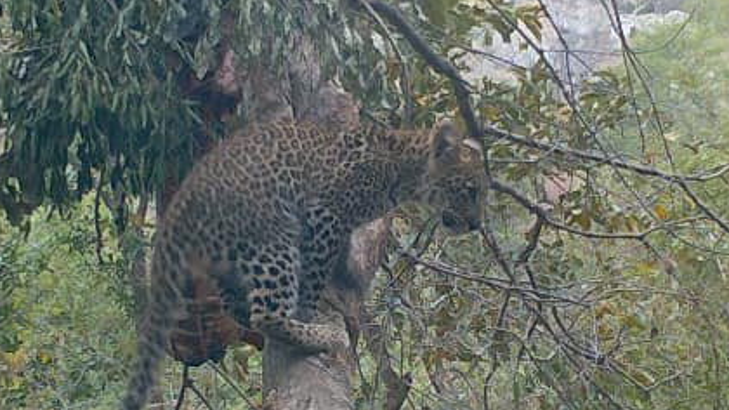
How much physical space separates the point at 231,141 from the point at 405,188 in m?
0.85

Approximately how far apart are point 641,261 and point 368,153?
2.11 metres

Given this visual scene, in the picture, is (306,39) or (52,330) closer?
(306,39)

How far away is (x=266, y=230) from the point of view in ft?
15.1

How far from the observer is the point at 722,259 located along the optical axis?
800cm

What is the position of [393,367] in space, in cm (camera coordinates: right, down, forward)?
(11, 64, 584)

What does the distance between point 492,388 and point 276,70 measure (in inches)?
107

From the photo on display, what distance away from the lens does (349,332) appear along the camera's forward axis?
4.46 metres

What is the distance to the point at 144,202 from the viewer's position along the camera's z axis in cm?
479

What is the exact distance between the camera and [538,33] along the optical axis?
206 inches

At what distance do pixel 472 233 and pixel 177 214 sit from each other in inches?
70.7

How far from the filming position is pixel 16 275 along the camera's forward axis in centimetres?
849

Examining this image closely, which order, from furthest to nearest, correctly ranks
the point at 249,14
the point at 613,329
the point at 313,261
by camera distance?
the point at 613,329 → the point at 313,261 → the point at 249,14

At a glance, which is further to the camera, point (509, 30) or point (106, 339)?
point (106, 339)

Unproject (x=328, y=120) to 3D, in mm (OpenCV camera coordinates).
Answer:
(-117, -275, 4861)

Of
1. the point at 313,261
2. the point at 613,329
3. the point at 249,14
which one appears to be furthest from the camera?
the point at 613,329

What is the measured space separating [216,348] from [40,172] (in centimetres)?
76

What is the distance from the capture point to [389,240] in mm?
5042

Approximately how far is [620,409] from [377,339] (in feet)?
3.22

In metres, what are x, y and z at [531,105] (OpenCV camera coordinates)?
(0.64, -0.38, 5.71)

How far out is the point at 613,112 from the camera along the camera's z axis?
5729 mm

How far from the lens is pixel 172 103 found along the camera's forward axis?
13.9 feet

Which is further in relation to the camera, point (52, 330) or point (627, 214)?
point (52, 330)
